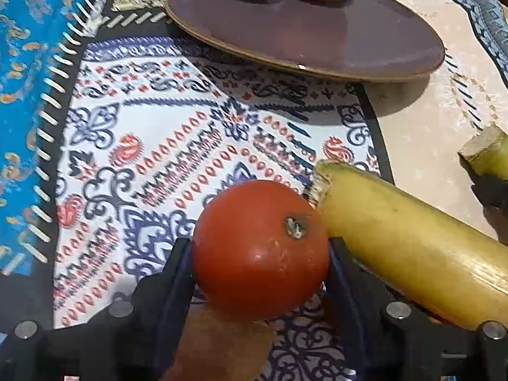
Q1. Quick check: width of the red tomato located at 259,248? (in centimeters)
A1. 4.3 cm.

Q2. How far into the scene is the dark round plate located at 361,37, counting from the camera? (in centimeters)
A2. 22.2 cm.

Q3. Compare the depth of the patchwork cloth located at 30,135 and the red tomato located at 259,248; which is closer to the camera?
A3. The red tomato.

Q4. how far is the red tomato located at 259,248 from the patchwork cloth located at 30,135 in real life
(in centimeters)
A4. 14.0 cm.

